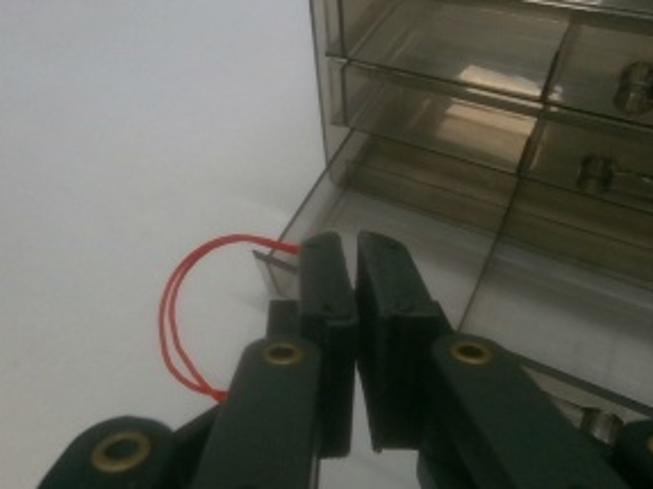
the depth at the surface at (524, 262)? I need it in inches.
8.3 in.
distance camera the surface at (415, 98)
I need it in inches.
7.3 in.
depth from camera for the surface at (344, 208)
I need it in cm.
23.3 cm.
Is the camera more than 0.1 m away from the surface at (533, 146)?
Yes.
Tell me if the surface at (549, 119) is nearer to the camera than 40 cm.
Yes.
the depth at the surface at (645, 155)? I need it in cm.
16.0 cm.
